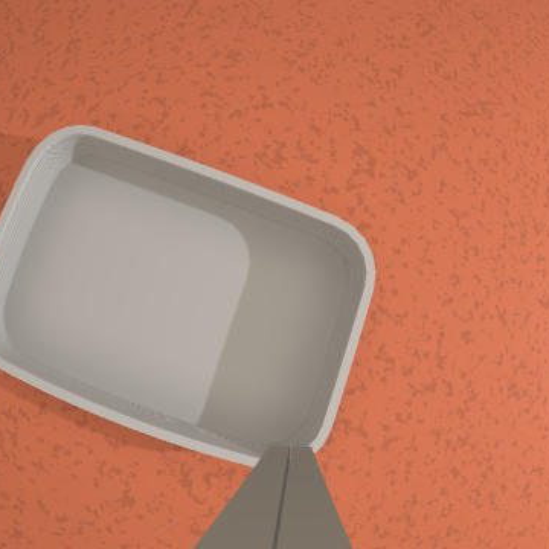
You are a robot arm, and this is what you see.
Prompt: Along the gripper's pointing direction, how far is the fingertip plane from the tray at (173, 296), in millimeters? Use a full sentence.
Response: The axial distance from the jaws to the tray at (173, 296) is 136 mm.

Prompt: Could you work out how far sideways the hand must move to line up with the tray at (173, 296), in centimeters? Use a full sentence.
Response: Centering the tool tip on the tray at (173, 296) calls for a sideways translation of 9.0 cm left.

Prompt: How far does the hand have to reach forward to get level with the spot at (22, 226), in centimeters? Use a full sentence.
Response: For the fingertips to be even with the spot at (22, 226), the arm must advance 11.2 cm.

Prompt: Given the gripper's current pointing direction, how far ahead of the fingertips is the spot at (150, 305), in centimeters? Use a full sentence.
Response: The approach-axis offset between the TCP and the spot at (150, 305) is 12.9 cm.

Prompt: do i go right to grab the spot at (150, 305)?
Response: no

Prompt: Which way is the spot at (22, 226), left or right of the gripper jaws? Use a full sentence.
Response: In this image, the spot at (22, 226) sits on the gripper's left.

